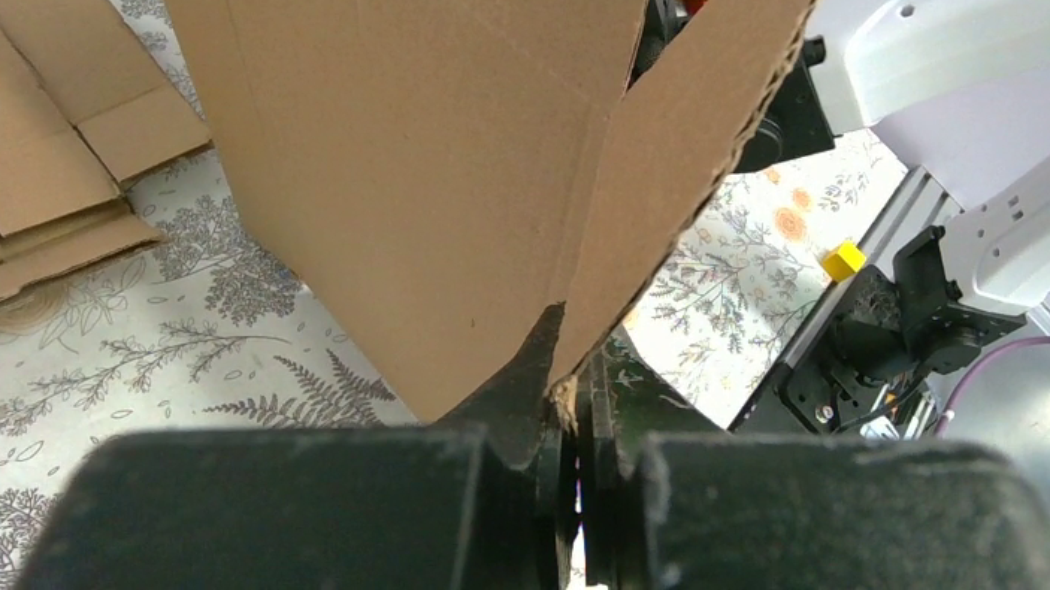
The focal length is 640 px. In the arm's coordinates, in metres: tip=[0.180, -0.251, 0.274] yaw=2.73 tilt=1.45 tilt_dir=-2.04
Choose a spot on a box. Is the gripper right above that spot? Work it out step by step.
Box: pixel (76, 118)
Going straight down, the gripper lands at: (384, 507)
Offset right in the image: about -0.213 m
Offset up in the image: about 0.192 m
Image right, in the arm's axes = (cos(yaw), sin(yaw)) = (cos(2.73), sin(2.73)) = (-0.916, 0.400)
Image up, in the arm's axes = (-sin(yaw), cos(yaw)) = (-0.400, -0.916)
Move = offset right * image right + offset up * image up = -0.213 * (-0.916, 0.400) + 0.192 * (-0.400, -0.916) = (0.118, -0.261) m
Goal = tip + move = (0.180, -0.251) + (0.118, -0.261) = (0.298, -0.512) m
Distance to move = sqrt(0.118^2 + (-0.261)^2) = 0.286 m
Lined up (within 0.02 m)? 0.286 >= 0.02, so no
